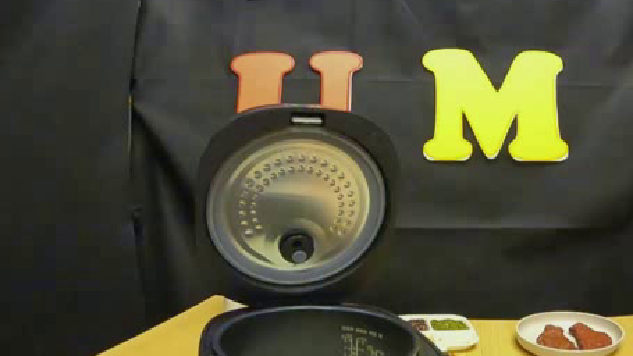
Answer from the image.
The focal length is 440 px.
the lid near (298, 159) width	20 centimeters
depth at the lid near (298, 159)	45 centimeters
